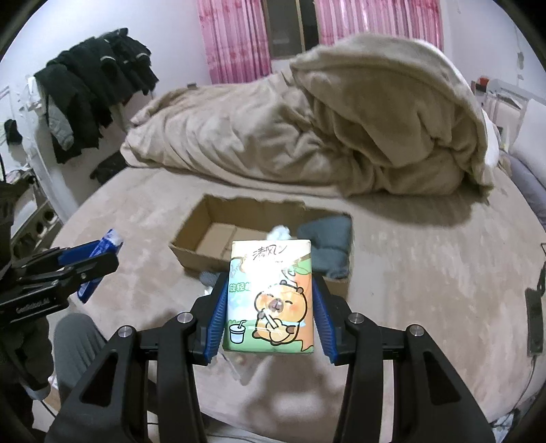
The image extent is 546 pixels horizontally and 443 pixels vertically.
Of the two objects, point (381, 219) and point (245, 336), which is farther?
point (381, 219)

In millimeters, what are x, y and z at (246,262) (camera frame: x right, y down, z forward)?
(-12, 21, 112)

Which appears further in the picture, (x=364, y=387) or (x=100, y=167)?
(x=100, y=167)

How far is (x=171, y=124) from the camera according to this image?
0.573m

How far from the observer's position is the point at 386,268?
29.3 centimetres

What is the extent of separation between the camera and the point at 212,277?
27.7 cm

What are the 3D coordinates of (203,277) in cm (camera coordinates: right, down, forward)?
(-9.4, 7.7, 28.0)

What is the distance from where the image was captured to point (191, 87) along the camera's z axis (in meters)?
0.766

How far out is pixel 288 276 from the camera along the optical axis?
10.5cm

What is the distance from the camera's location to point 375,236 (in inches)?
13.56

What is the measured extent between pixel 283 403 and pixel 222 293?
0.652 feet

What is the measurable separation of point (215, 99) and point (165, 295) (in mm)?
666

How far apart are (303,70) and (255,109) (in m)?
0.142

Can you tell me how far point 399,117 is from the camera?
0.822ft

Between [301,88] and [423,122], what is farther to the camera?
[301,88]

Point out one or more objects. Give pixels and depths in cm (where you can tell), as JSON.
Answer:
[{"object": "cartoon bear", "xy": [271, 293], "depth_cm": 10.1}, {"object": "box", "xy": [191, 235], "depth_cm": 33.3}, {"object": "dark remote", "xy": [534, 317]}, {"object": "white sock roll", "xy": [279, 232], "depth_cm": 31.5}]

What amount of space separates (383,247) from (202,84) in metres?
3.084

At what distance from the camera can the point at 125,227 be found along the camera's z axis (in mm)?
430
